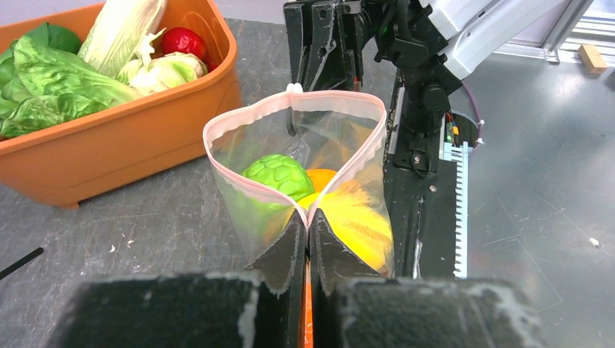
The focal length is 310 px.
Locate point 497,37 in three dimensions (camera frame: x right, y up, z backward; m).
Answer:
(0.230, 0.172, -0.387)

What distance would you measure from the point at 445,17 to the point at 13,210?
2.214ft

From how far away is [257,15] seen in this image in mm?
787

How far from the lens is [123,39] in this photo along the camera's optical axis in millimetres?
479

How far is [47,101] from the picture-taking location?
334mm

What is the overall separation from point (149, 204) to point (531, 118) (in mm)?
666

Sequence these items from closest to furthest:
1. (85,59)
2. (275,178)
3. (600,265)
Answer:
1. (275,178)
2. (600,265)
3. (85,59)

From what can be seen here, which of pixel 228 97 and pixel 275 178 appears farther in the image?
pixel 228 97

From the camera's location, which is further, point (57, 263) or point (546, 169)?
point (546, 169)

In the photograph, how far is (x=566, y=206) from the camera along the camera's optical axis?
18.03 inches

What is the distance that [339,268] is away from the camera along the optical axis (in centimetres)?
7.9

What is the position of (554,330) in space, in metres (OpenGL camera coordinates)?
(0.287, -0.185, -0.368)

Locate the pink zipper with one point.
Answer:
(337,95)

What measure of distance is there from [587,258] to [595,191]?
0.120m

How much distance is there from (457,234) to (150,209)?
0.457m

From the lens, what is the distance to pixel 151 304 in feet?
0.104

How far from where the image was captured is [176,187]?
0.500 meters

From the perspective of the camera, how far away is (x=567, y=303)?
1.263 ft
